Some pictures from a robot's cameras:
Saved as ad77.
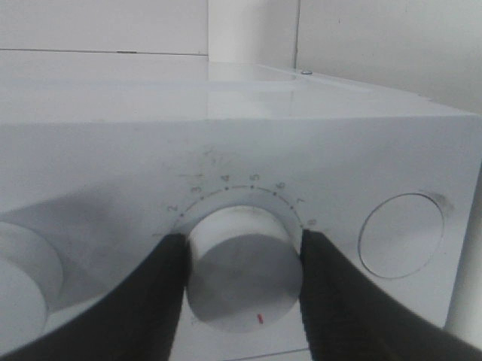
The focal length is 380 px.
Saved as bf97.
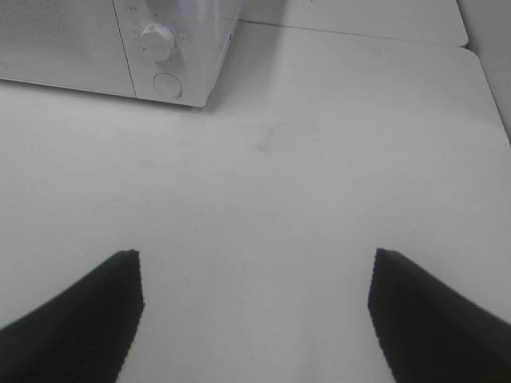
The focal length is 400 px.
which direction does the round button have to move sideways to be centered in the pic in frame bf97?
right
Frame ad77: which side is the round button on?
right
